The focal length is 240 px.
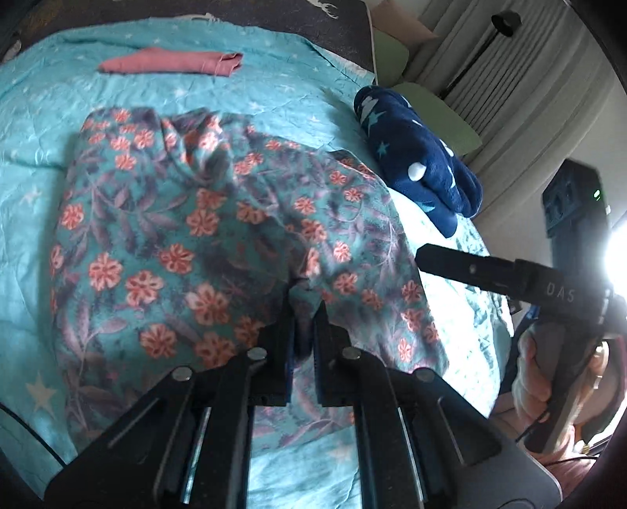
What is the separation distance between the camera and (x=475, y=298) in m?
0.287

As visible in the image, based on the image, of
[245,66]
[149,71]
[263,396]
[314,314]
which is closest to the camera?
[263,396]

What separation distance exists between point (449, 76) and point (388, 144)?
3.611 ft

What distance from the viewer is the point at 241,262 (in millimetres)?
137

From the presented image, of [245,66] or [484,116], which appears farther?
[484,116]

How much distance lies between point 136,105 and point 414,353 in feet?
1.248

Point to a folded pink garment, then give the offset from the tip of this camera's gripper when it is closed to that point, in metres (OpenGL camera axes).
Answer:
[173, 63], offset (-0.217, 0.344, -0.137)

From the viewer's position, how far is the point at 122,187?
0.122 meters

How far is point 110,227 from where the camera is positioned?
4.15 inches

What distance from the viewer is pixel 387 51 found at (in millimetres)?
875

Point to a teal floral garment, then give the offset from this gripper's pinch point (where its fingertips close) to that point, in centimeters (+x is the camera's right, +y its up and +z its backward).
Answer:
[204, 219], offset (-6.2, 5.3, -1.1)

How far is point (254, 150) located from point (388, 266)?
0.501ft

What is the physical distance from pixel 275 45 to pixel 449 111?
779 millimetres

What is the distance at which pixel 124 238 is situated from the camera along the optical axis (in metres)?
0.108

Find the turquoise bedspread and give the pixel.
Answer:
(35, 219)

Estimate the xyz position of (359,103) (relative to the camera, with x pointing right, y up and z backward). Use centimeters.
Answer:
(12.4, 32.1, -45.5)

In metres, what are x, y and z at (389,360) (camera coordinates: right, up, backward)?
(0.055, -0.071, -0.136)

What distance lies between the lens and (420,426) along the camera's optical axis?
52mm

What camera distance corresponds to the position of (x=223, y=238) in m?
0.140

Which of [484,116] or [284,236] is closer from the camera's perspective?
[284,236]
